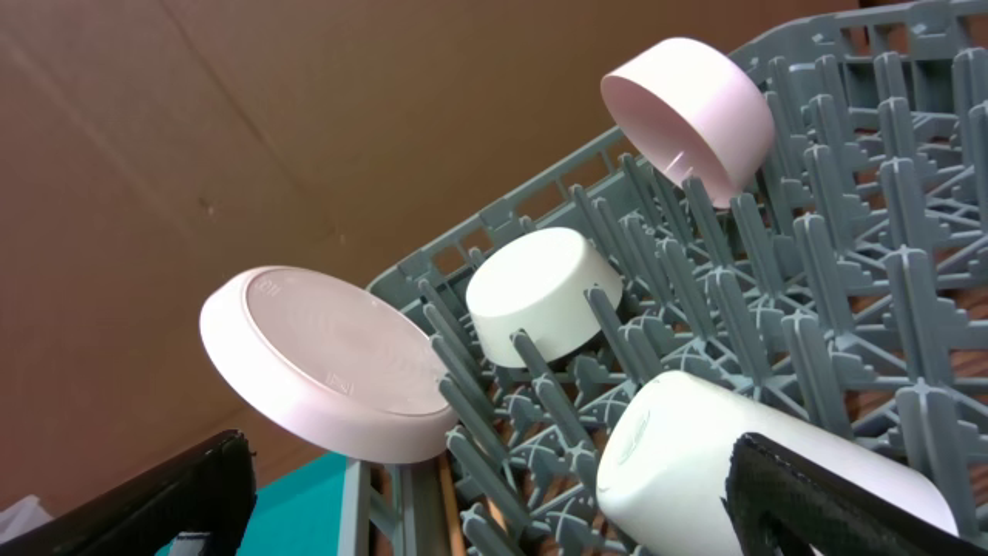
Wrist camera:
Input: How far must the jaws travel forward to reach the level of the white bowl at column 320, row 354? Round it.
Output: 17 centimetres
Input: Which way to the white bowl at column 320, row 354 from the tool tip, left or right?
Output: Left
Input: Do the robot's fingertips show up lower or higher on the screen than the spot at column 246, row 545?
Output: Higher
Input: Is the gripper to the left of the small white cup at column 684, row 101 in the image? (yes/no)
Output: Yes
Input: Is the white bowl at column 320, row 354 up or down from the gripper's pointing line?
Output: Down
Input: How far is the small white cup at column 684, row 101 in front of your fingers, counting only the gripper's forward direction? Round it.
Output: 22 centimetres
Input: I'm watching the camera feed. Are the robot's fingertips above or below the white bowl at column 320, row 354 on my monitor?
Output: Below
